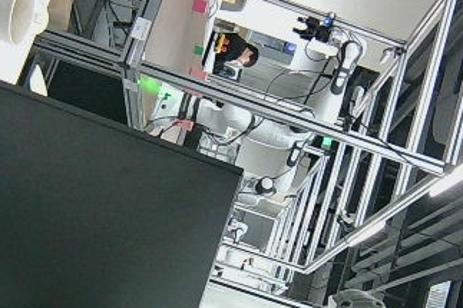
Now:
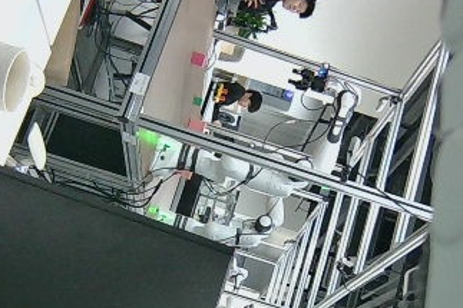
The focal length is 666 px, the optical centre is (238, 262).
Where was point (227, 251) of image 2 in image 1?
[235, 170]
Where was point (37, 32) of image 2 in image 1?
out of view
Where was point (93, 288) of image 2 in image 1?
[104, 209]
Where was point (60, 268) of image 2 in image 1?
[72, 189]
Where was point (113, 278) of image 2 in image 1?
[124, 199]
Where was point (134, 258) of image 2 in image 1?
[144, 179]
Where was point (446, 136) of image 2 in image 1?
moved
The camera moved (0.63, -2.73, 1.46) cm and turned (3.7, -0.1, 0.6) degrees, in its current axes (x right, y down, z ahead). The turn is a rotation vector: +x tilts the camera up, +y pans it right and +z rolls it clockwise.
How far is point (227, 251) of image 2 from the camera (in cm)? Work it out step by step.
Match in image 1: (235, 170)
Lens distortion: small
Without the rotation = (235, 170) rotated by (-3.7, 0.1, -0.6) degrees = (235, 214)
Shift in y = 214 - 251 = -37 px
Pixels from centre = 214 - 262 = -48 px
Depth = (focal length · move down - pixels from centre · move ahead) / shift = (666 · (-2.73) - (-48) · 1.46) / (-37) = (-1818.18 - (-70.08)) / (-37) = -1748.1 / (-37) = 47.2 cm
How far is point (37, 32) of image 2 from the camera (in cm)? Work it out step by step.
Match in image 1: out of view, so can't triangulate
Depth ≈ 112.6 cm
